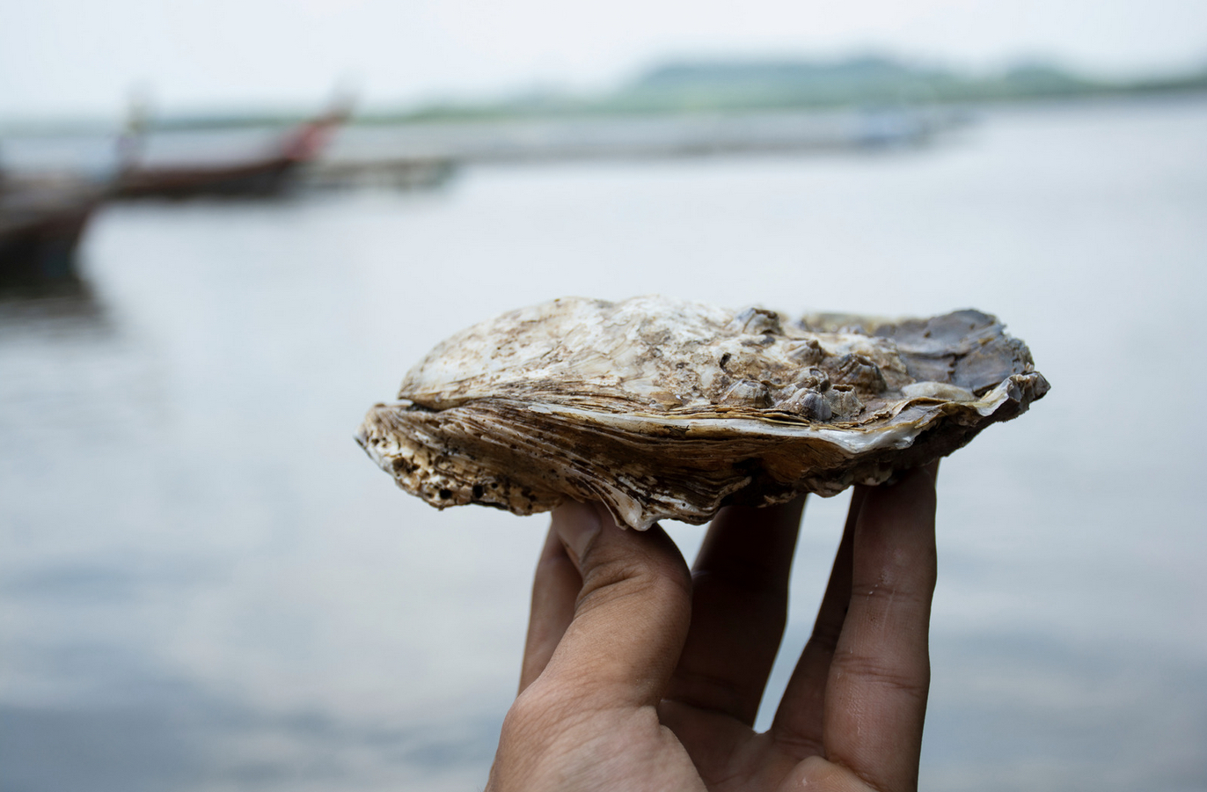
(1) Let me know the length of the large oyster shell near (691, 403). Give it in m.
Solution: Approximately 0.120m.
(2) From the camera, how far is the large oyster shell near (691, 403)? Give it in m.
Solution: Approximately 0.195m.
